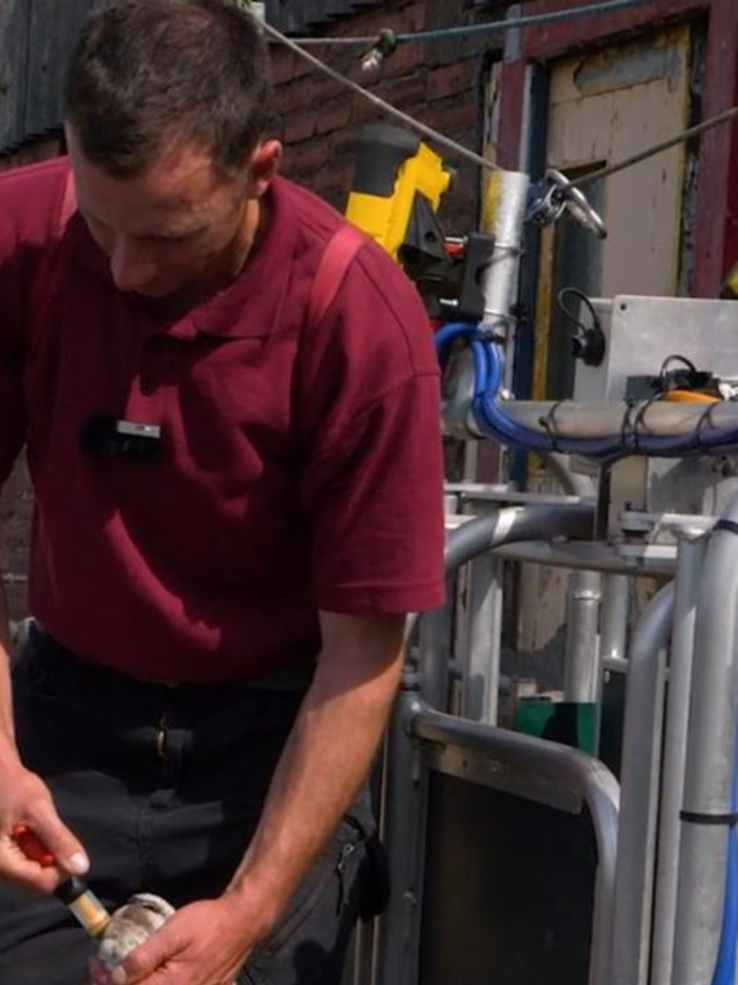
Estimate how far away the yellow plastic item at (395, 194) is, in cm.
386.3
